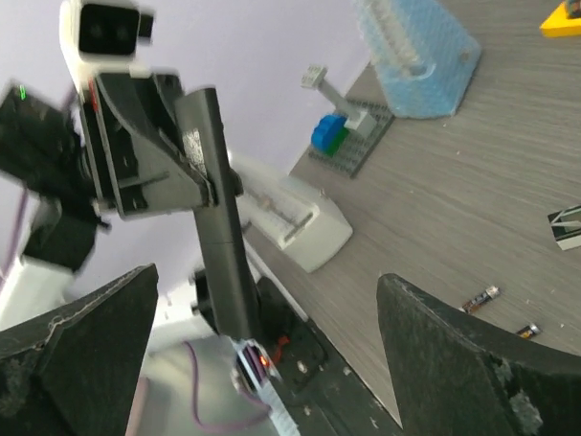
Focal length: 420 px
Q1. If the two objects were slid sideways until they lined up along the camera's line of sight, which would block the other from view, the battery at column 486, row 297 or the long black bar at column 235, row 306?
A1. The long black bar

Q2. From the camera's spot, on which side of the long black bar should I tell someone to look for the battery at column 486, row 297, right or left?
A2. Right

Q3. Suppose you list the objects from nearest to farthest relative to the camera. Is the long black bar listed earlier than the battery at column 486, row 297?
A3. Yes

Q4. Camera's view: is rightward or leftward the way to push the battery at column 486, row 297 so it ends up touching the long black bar?
A4. Leftward

